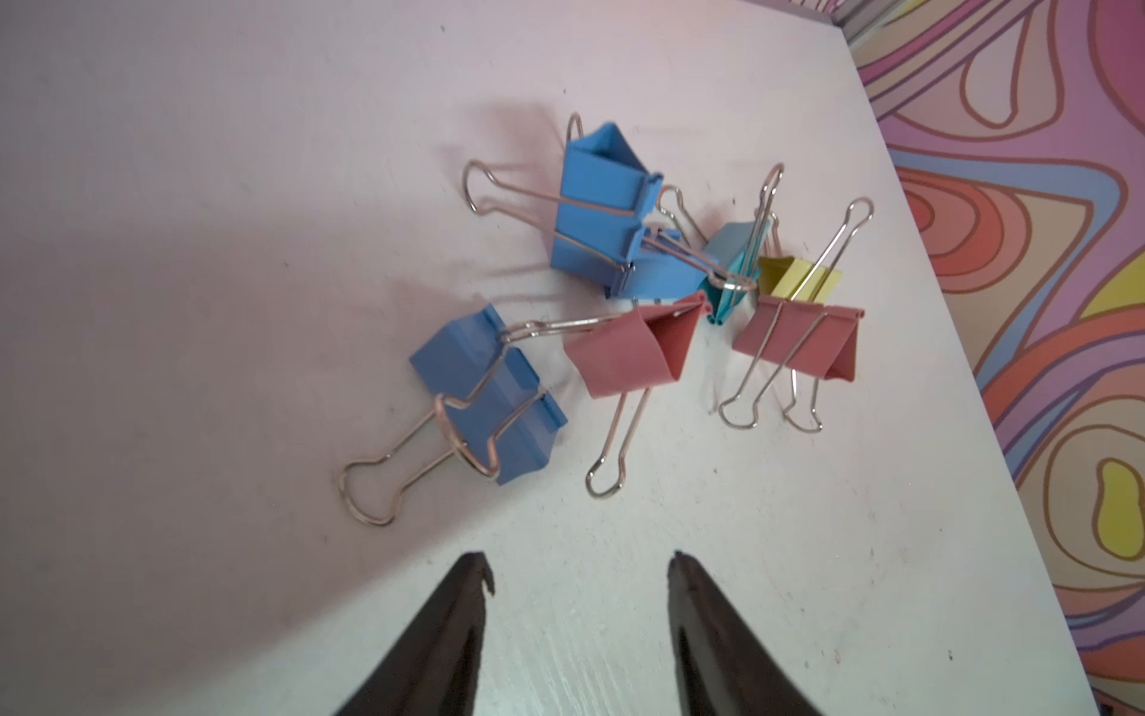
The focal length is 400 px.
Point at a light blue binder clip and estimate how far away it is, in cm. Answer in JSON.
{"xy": [606, 249], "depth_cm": 15.3}
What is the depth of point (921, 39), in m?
0.402
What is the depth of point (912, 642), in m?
0.246
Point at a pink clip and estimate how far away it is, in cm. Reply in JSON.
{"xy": [634, 354], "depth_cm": 12.8}
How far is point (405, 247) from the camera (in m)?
0.144
